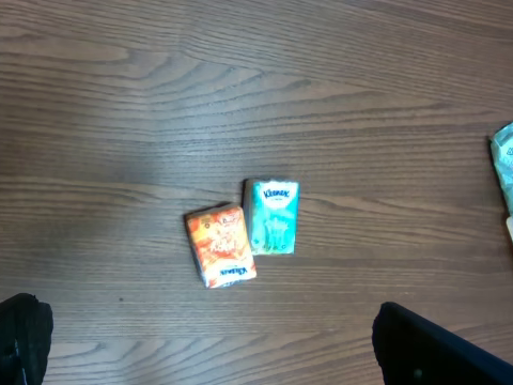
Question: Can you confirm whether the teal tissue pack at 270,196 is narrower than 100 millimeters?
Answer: Yes.

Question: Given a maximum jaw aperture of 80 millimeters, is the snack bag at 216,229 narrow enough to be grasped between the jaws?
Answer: Yes.

